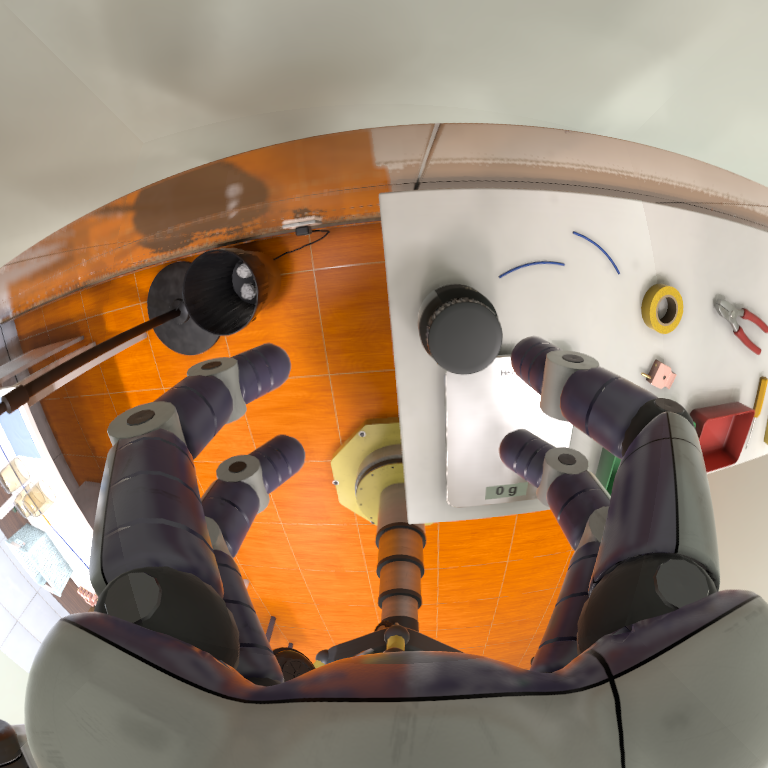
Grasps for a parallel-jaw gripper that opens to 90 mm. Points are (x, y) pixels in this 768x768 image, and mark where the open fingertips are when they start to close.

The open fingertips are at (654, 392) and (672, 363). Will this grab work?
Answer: Yes

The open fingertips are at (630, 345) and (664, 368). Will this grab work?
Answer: No

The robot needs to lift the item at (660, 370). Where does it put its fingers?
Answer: [[647, 389], [665, 355]]

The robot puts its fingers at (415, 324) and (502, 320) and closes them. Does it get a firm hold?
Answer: Yes

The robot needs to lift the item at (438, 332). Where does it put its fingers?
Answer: [[419, 350], [497, 302]]

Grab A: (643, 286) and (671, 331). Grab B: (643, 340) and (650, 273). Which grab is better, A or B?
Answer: A

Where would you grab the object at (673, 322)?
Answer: [[651, 337], [668, 277]]

